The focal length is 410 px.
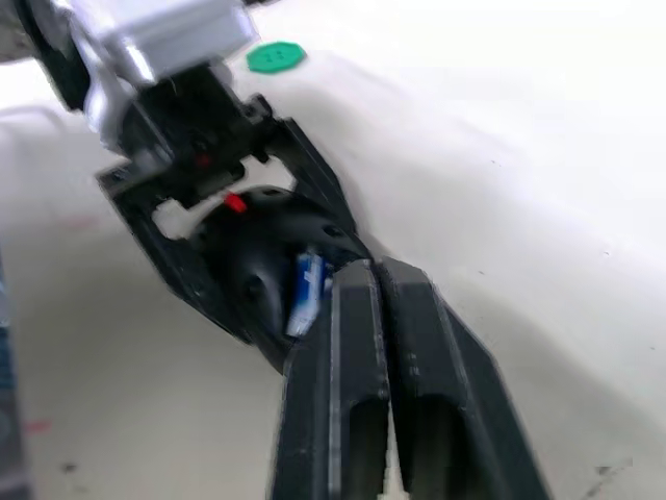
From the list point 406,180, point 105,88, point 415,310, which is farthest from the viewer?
point 406,180

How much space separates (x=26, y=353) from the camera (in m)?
0.183

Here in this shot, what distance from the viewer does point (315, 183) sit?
193mm

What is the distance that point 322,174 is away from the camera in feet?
0.634

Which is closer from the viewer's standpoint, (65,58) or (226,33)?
(226,33)

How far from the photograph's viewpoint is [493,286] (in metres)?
0.180

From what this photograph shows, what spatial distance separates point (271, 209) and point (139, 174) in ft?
0.183

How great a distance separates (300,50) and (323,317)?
326 millimetres

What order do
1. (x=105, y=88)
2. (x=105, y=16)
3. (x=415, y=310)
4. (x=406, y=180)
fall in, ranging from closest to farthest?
1. (x=415, y=310)
2. (x=105, y=16)
3. (x=105, y=88)
4. (x=406, y=180)

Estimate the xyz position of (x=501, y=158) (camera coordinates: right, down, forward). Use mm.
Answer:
(97, -51, 234)

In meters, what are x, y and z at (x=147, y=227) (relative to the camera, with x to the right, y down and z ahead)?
(-0.075, -0.008, 0.162)

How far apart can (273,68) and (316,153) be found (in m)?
0.171

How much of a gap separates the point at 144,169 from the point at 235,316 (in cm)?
6.9

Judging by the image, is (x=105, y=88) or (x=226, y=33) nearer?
(x=226, y=33)

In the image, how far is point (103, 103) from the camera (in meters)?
0.159

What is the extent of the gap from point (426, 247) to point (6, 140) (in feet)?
1.068

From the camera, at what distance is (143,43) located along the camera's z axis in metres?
0.114

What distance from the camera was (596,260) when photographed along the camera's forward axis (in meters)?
0.183

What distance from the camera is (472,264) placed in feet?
0.620

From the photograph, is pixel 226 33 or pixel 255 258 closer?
pixel 226 33

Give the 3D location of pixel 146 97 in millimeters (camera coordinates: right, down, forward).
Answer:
(-73, -58, 158)

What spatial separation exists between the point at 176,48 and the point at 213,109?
0.052 meters

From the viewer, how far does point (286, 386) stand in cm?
6.2
